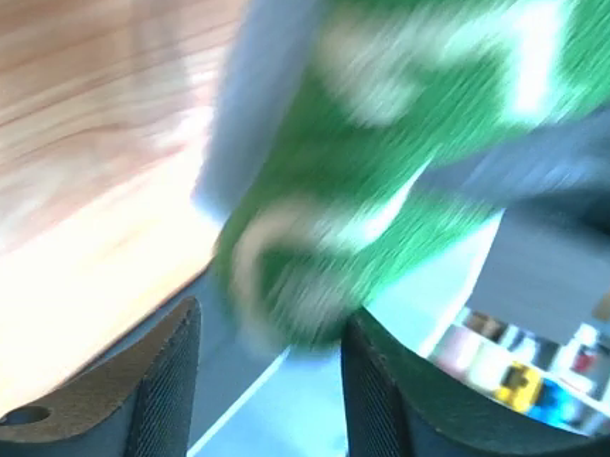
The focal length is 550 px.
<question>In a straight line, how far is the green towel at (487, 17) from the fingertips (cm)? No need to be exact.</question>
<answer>9</answer>
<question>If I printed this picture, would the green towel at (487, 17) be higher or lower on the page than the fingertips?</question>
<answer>higher</answer>
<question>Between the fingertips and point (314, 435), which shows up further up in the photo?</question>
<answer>the fingertips</answer>
